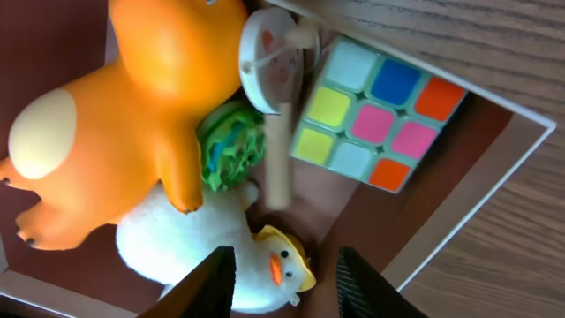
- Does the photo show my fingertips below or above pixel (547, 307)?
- In the photo, the fingertips are above pixel (547, 307).
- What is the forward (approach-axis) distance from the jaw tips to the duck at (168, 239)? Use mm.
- Estimated 50 mm.
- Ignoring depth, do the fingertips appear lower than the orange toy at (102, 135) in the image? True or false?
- True.
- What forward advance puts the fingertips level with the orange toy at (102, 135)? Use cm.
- Estimated 3.9 cm.
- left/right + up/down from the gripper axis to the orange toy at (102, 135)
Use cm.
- Move the gripper 7.4 cm to the left and 3.0 cm up.
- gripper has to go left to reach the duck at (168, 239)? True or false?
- true
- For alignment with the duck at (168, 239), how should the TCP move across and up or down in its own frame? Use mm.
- The alignment correction needed for the duck at (168, 239) in the end effector's frame is 61 mm to the left and 33 mm down.
